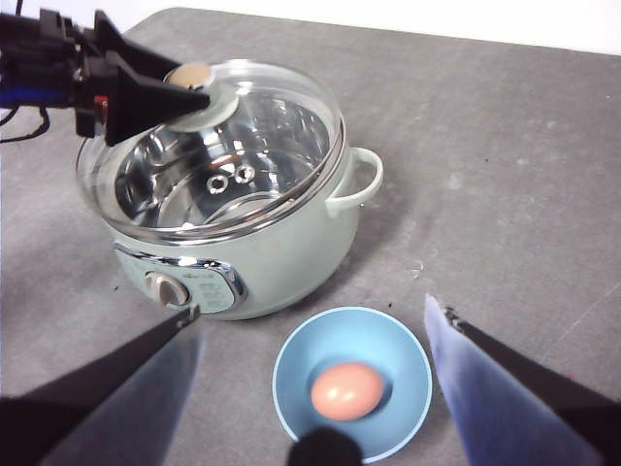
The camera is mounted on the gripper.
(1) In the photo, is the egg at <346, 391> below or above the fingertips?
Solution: Below
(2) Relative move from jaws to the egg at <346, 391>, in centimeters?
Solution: 2.3 centimeters to the right / 16.7 centimeters down / 15.7 centimeters forward
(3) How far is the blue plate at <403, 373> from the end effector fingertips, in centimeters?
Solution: Roughly 25.6 centimeters
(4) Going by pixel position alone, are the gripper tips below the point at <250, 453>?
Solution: No
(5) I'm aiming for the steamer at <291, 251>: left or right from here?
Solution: Left
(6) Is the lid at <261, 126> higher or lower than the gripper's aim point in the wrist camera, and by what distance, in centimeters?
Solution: 0.8 centimeters up
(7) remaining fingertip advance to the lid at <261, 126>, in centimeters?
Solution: Roughly 36.2 centimeters
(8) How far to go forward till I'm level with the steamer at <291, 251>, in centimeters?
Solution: Roughly 21.8 centimeters
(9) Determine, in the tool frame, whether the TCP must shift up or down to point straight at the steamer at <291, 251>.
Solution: Down
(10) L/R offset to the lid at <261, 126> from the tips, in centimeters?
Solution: 6.0 centimeters to the left
